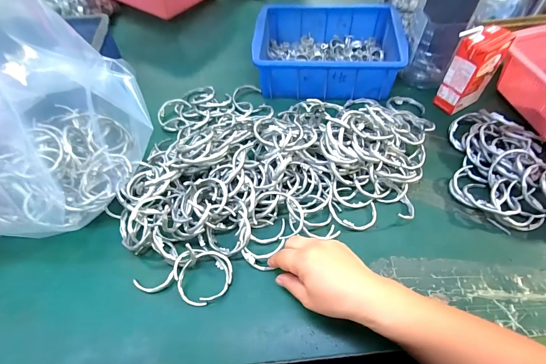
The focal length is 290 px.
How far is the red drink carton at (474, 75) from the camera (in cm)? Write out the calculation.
Opposite edges: (496, 25), (443, 111)
Physical span ≈ 15.5 cm
Span in pixels = sqrt((496 - 443)^2 + (111 - 25)^2) = 101 px
Depth = focal length * physical span / span in pixels = 290 * 15.5 / 101 = 44.5 cm
